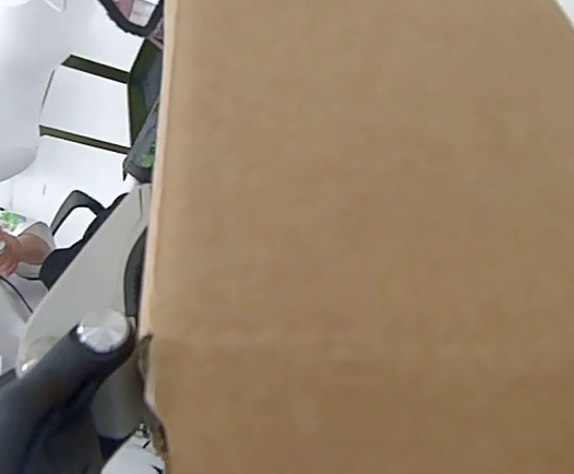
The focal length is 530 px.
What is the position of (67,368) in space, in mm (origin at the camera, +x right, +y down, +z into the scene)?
(-32, 19, 75)

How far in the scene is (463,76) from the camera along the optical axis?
0.092 m

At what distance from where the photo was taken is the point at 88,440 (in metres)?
0.078

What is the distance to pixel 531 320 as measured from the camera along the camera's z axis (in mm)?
70

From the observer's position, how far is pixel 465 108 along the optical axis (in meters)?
0.087

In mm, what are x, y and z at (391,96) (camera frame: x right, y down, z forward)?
(17, -23, 85)

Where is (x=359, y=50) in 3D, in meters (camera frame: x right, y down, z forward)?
(0.013, -0.033, 0.091)

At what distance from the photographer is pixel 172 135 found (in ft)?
0.237

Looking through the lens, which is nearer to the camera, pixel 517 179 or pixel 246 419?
pixel 246 419

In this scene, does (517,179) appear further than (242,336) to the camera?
Yes

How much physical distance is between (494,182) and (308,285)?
3.4 centimetres

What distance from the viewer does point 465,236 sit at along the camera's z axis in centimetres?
7.4

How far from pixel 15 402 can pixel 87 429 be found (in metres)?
0.012

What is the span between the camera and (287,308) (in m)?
0.063

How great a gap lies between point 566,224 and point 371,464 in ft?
0.144

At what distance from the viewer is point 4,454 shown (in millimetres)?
63

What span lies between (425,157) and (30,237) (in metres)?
1.083

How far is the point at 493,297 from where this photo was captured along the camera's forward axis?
7.0cm

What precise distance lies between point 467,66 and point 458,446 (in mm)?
63

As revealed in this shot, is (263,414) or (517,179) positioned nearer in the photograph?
(263,414)
